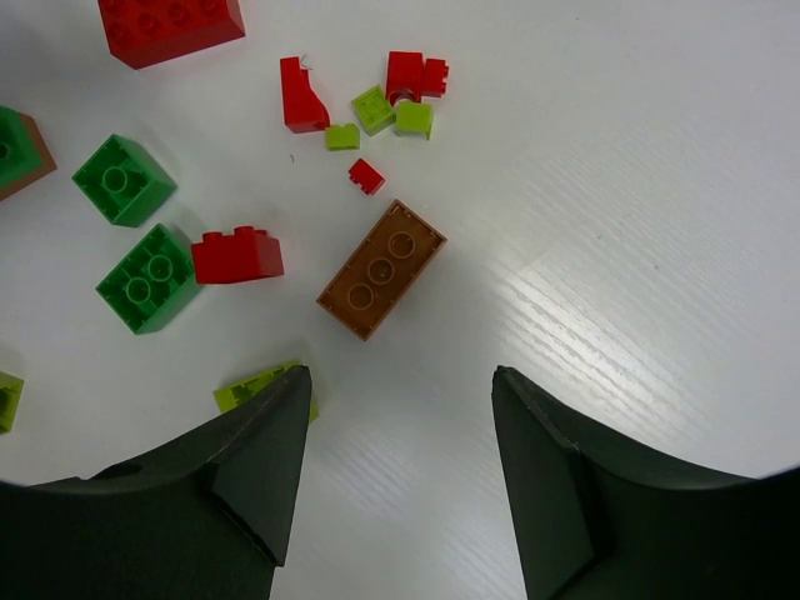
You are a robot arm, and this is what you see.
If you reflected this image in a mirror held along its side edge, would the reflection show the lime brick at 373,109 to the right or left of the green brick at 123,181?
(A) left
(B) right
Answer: A
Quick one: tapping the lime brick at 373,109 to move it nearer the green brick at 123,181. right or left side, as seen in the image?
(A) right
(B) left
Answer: A
